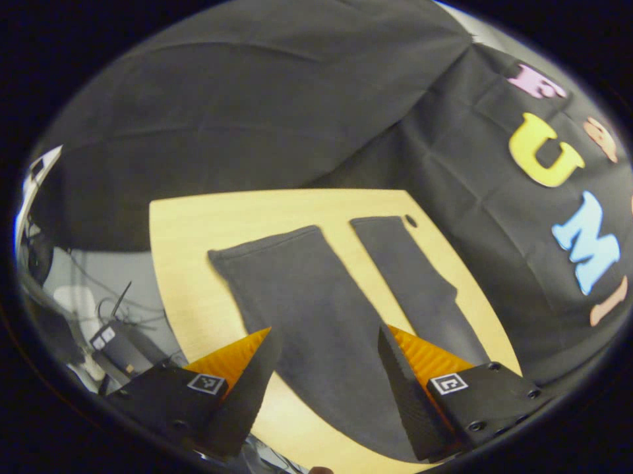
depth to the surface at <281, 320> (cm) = 28
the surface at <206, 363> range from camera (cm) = 8
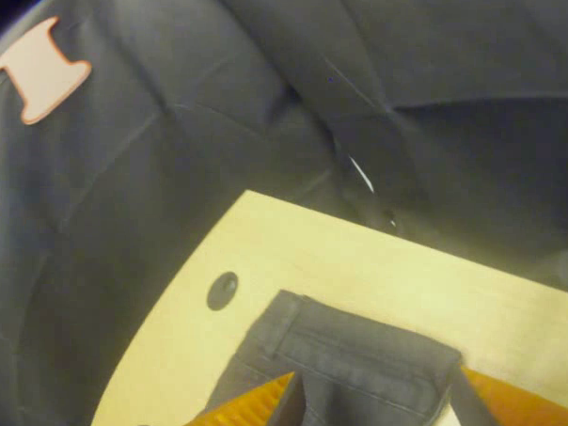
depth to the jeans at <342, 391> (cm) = 15
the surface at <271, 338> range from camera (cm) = 21
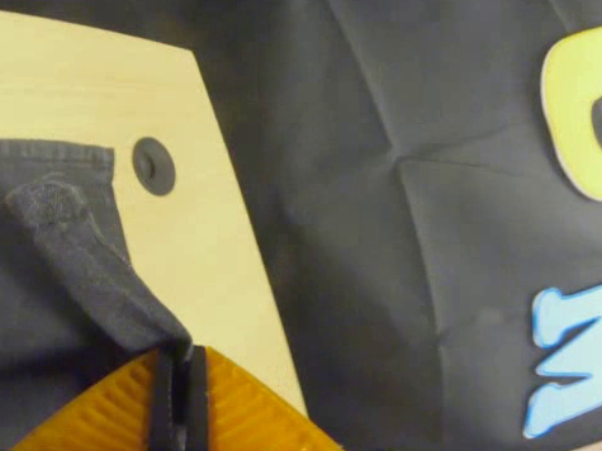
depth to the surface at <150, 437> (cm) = 8
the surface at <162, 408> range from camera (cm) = 10
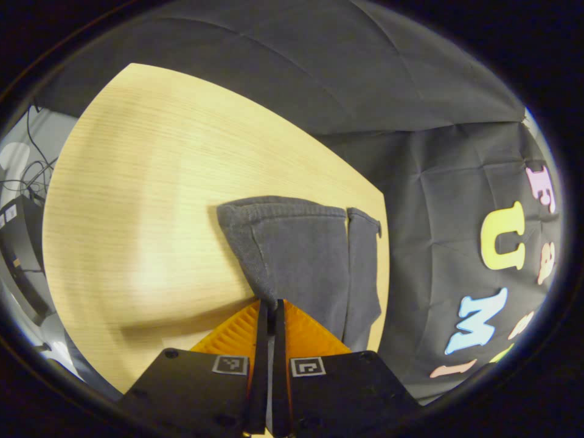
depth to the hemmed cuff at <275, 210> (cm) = 18
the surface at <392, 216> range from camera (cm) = 81
